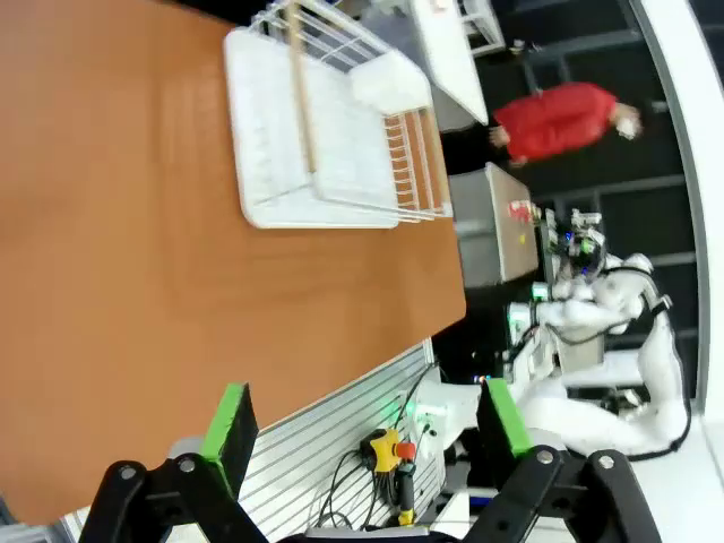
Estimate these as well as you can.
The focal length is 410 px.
- what is distance between the table at pixel 137,260 and the white dish rack at pixel 329,158
- Approx. 40.5 cm.
- Give an estimate of the distance between the spot at 311,221 and the spot at 483,35.
- Approx. 485.1 cm.
- Find the depth of the white dish rack at pixel 329,158.
- Approx. 69.7 cm.
- Estimate depth: the spot at 483,35.
- Approx. 423.3 cm.
- Tell me the distance from the camera to the spot at 358,335.
- Approx. 71.8 cm.
- Depth of the spot at 76,60 from the viewer?
- Approx. 32.5 cm.
- Who's farther from the camera here, the spot at 629,216 or the table at pixel 137,260?
- The spot at 629,216.
- what is distance of the spot at 129,174 to the camera
- Approx. 38.7 cm.
